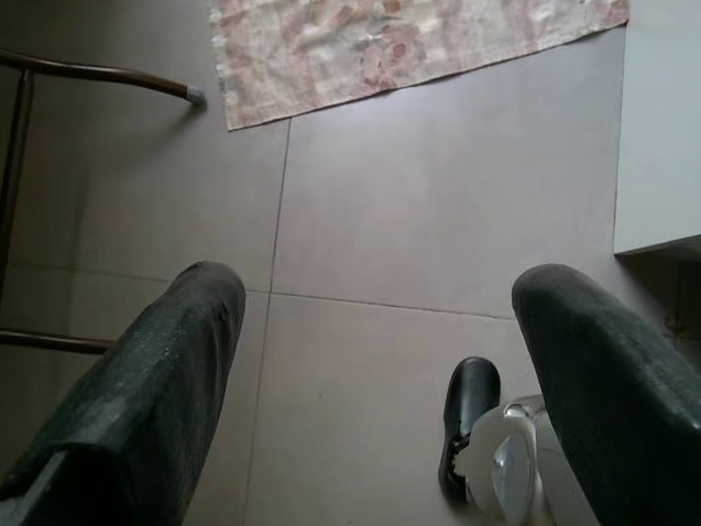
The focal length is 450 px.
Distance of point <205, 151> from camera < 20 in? No
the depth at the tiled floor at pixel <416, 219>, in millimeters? ~667 mm
